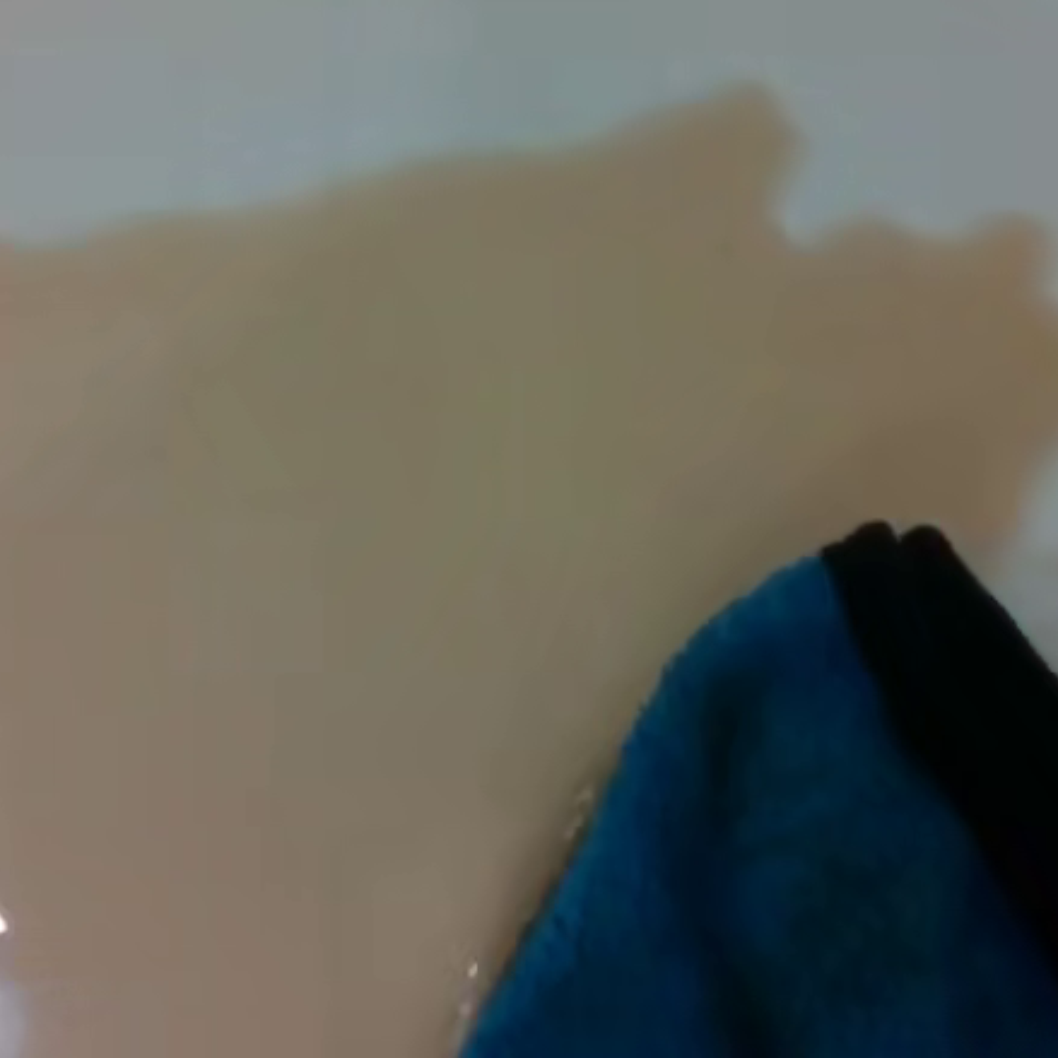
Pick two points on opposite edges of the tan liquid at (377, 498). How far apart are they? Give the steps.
Real span ≈ 10.8 cm
Edge pixels: (318, 199), (469, 960)
Span in pixels = √((469 − 318)² + (960 − 199)²) = 776 px
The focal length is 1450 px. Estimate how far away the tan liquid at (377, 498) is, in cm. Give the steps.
Depth = focal length × real span / span in pixels = 1450 × 10.8 / 776 = 20.2 cm
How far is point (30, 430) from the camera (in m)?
0.204
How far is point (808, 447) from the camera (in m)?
0.206
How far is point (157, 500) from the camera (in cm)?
20.3
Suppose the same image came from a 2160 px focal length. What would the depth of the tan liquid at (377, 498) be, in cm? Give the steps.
Depth = focal length × real span / span in pixels = 2160 × 10.8 / 776 = 30.1 cm
